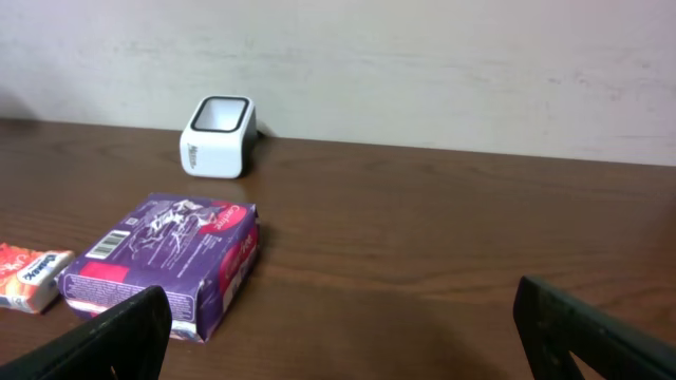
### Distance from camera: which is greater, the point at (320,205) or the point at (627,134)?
The point at (627,134).

